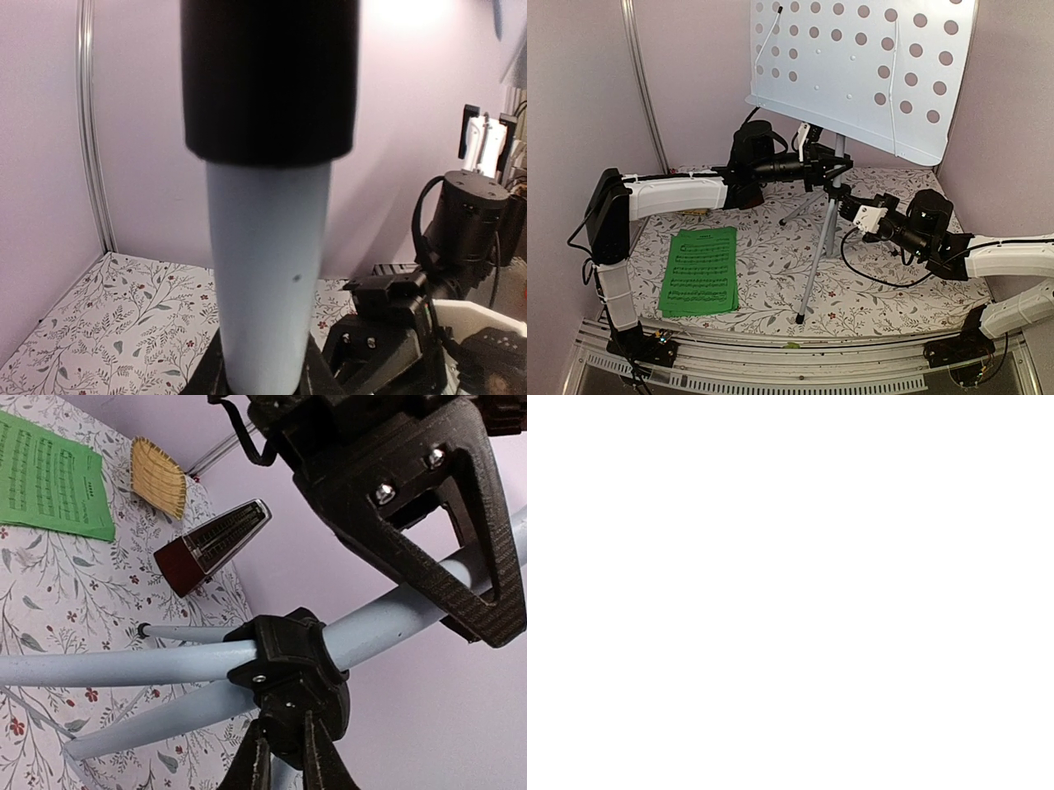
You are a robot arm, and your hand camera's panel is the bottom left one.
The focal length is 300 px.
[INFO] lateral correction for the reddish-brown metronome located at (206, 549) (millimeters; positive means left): 123
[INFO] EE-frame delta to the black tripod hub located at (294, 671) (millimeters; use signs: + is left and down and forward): [-3, -21, 8]
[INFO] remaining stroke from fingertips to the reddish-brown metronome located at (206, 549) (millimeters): 390
